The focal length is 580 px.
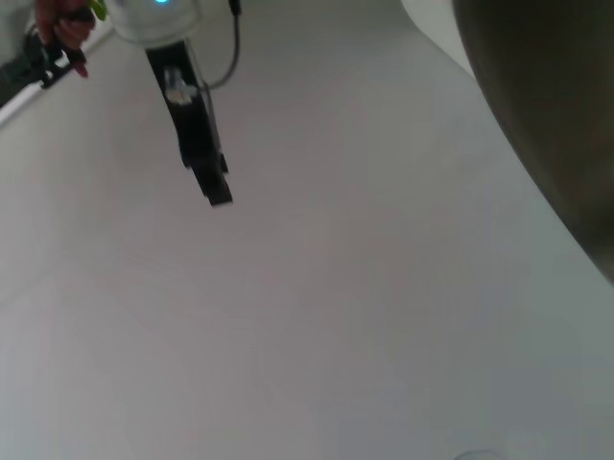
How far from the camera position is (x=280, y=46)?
0.91m

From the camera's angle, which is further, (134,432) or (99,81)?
(99,81)

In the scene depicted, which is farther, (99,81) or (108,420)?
(99,81)

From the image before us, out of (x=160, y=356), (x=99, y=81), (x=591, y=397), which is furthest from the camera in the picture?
(x=99, y=81)

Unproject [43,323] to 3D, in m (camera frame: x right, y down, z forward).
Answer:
(-0.347, 0.123, 0.796)

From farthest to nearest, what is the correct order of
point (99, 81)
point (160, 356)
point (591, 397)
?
point (99, 81)
point (160, 356)
point (591, 397)

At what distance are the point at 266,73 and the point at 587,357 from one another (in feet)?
1.96

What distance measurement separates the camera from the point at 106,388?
706mm

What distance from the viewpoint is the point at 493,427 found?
1.720 feet

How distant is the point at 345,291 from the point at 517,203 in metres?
0.21

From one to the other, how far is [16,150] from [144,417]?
590 millimetres

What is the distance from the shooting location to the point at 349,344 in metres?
0.62

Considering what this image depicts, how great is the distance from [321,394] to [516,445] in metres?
0.19

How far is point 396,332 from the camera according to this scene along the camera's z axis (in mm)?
608

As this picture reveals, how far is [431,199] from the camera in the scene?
67.8cm

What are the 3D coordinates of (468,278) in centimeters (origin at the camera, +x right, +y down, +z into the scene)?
(17.4, 4.8, 60.9)

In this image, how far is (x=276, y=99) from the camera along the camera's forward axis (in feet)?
2.81

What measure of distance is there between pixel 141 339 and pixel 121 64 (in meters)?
0.55

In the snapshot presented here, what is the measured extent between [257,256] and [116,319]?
7.97 inches

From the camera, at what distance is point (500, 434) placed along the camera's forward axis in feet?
1.70

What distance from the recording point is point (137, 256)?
79.8 cm

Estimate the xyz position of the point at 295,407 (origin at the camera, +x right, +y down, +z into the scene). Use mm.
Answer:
(-6, 182, 608)

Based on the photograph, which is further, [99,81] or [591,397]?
[99,81]
